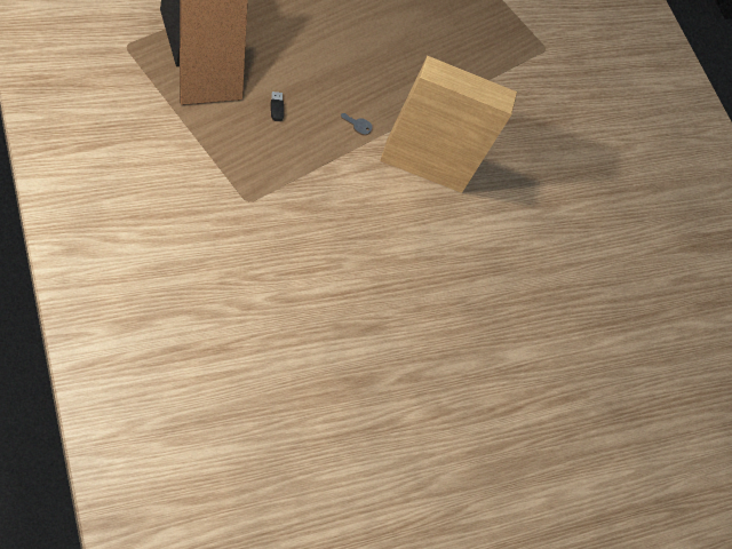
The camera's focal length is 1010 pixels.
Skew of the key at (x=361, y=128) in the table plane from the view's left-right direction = 27°
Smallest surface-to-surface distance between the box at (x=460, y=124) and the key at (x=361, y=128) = 2.1 centimetres
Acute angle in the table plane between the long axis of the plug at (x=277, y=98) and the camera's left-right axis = 86°
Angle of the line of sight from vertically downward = 33°
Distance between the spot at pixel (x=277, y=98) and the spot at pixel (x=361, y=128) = 10.4 centimetres
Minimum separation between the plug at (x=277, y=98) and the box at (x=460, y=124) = 12.1 centimetres
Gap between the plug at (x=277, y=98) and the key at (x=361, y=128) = 6.9 centimetres
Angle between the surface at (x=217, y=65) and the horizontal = 66°
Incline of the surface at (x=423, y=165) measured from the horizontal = 90°
